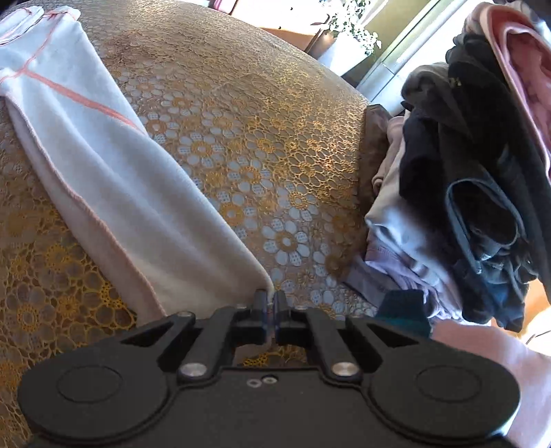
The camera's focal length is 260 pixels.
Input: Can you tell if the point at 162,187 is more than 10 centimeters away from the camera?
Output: yes
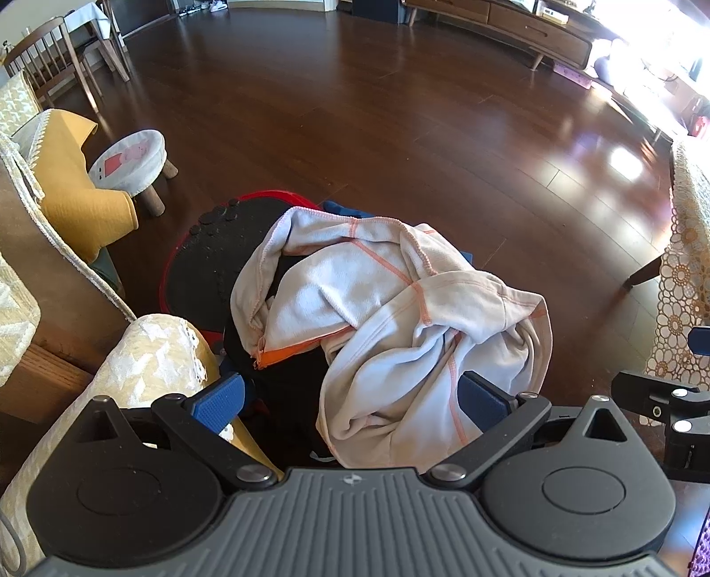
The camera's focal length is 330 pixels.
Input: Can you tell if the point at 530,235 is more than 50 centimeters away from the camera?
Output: yes
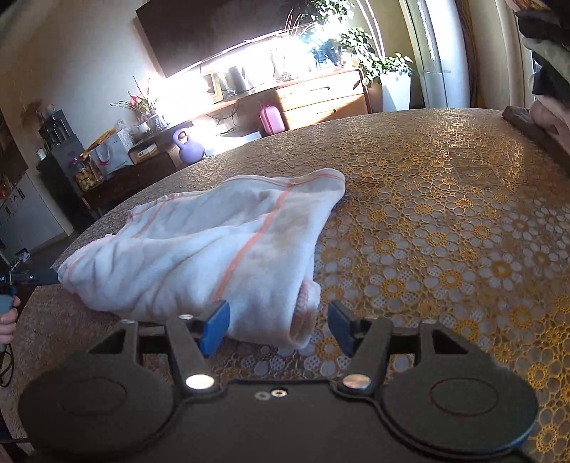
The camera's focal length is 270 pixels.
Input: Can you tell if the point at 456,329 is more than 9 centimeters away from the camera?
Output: yes
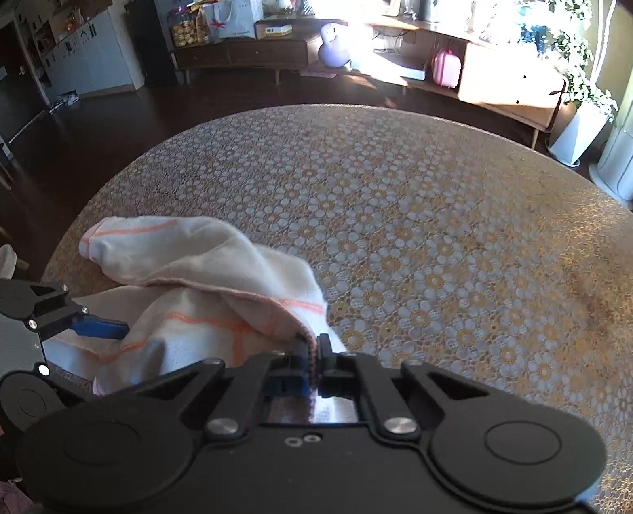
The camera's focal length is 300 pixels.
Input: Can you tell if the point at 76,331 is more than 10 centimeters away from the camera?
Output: yes
